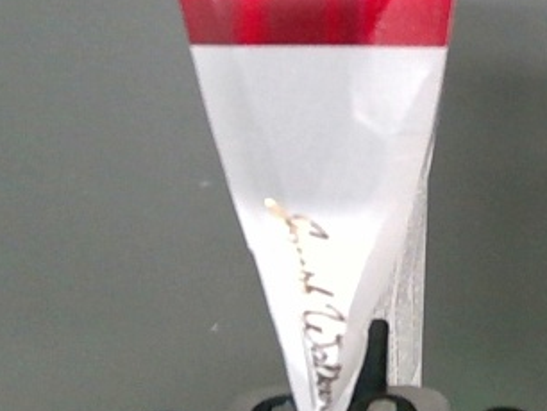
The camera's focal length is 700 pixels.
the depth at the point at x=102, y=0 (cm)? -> Depth: 42.6cm.
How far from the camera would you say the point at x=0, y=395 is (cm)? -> Looks like 58.5cm.
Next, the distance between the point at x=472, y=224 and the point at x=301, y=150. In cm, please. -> Close to 34.9cm.
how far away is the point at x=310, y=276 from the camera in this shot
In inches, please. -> I'd estimate 4.7in.
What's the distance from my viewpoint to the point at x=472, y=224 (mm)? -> Close to 441mm.
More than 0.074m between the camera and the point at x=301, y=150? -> yes
